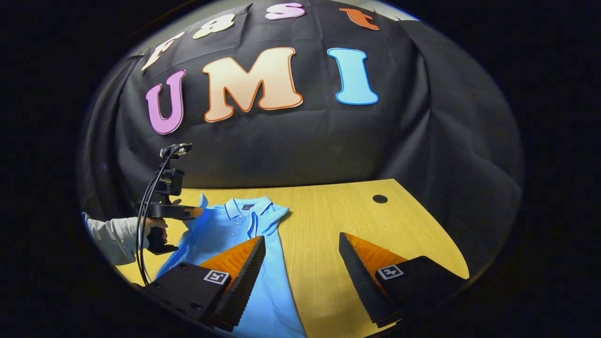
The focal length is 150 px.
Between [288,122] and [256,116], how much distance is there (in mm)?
116

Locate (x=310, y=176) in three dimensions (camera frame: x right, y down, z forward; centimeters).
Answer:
(3.6, 1.7, 58.6)

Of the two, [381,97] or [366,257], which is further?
[381,97]

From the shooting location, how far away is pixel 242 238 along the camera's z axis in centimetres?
33.4

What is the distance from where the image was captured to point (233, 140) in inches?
19.83

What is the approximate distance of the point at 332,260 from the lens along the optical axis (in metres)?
0.27

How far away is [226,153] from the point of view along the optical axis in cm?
52.8

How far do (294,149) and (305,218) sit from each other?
0.897 feet

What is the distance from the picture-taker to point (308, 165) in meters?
0.56

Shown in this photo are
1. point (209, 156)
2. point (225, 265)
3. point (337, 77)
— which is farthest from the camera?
point (209, 156)

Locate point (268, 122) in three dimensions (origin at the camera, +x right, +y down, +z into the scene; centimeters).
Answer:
(-11.2, -19.7, 48.1)

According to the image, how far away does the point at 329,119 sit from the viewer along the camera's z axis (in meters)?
0.48

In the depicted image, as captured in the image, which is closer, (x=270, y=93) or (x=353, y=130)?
(x=270, y=93)

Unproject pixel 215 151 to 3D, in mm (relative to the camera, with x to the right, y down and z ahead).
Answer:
(-337, -94, 521)

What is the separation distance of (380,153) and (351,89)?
306mm

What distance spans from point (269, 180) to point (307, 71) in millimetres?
494

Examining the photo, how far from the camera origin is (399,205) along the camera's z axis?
40.4 centimetres

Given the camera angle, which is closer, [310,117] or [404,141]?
[310,117]

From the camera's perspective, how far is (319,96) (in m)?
0.45

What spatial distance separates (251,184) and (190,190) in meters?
0.34

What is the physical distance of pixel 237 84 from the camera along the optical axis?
1.329 feet

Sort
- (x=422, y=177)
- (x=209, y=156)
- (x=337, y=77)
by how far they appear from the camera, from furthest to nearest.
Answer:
(x=422, y=177), (x=209, y=156), (x=337, y=77)

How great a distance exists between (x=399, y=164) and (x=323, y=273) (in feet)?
1.99
